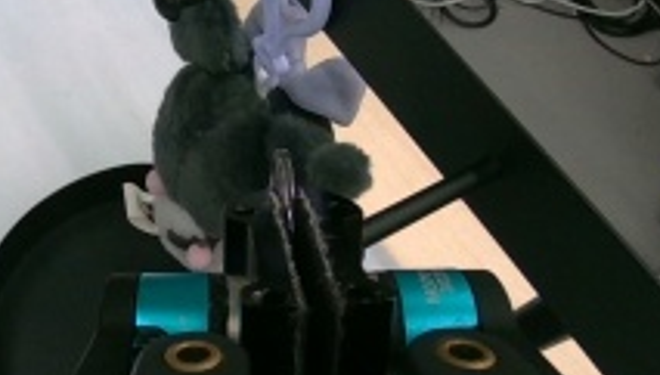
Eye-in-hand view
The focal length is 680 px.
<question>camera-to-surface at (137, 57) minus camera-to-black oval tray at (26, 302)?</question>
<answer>3.2in.</answer>
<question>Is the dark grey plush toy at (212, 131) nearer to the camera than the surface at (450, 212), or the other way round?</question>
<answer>The dark grey plush toy at (212, 131).</answer>
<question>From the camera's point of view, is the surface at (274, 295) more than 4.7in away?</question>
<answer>No.</answer>
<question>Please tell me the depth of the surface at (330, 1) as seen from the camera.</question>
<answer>6.4in.</answer>
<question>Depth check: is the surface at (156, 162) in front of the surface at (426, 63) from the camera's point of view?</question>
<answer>No.</answer>
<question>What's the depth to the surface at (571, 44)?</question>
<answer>56.9in.</answer>
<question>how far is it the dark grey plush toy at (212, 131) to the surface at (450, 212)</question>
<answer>8.4in.</answer>
